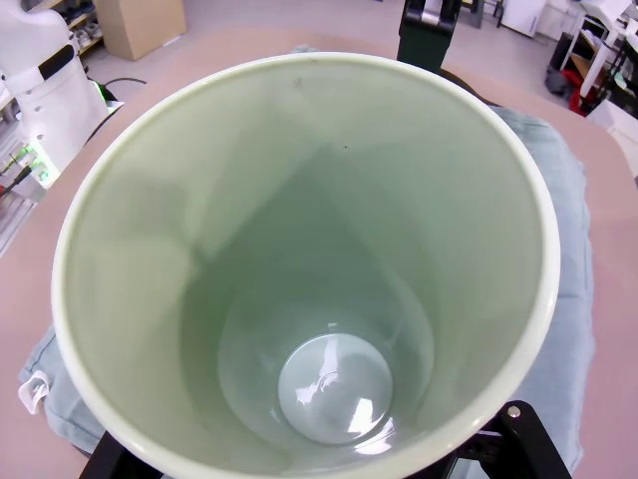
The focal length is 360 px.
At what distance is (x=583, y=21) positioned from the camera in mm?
1793

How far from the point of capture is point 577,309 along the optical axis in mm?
197

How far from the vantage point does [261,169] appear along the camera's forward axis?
11.8cm

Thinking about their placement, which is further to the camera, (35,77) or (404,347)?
(35,77)

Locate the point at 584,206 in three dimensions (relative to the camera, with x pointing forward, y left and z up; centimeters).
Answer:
(27.9, -24.7, 4.0)

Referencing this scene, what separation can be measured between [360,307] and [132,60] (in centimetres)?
264.6

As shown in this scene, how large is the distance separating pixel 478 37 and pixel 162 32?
236.8cm

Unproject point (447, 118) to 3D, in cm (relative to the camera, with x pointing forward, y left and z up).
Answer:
(9.2, -3.4, 3.6)

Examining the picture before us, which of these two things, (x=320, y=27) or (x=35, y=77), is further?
(x=320, y=27)

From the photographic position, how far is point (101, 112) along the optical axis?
44.7cm

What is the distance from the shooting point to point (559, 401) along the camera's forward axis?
17.1cm

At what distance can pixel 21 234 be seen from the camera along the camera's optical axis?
0.242m

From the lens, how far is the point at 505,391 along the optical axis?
54 mm

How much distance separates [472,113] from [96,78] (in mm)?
2671

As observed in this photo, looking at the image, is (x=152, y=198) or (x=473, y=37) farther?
(x=473, y=37)

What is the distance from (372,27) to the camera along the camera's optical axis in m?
2.266

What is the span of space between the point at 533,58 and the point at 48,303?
10.438ft

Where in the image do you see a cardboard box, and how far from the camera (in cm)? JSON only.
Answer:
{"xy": [145, 22], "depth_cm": 189.1}
